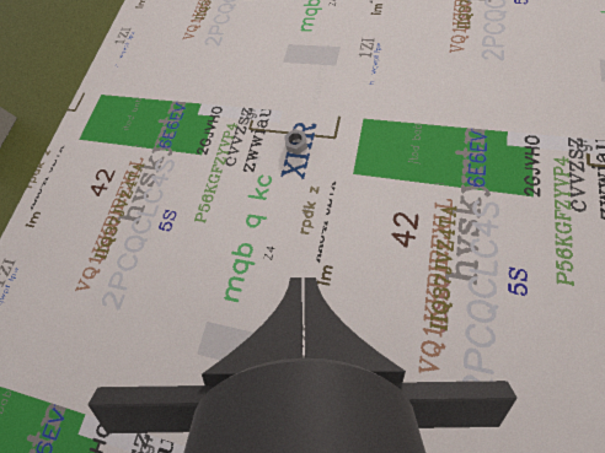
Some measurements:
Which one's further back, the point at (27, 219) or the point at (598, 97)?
point at (27, 219)
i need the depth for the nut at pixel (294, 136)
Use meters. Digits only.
0.297
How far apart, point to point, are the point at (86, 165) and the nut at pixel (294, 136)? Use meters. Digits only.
0.219
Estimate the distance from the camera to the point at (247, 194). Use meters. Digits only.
0.289
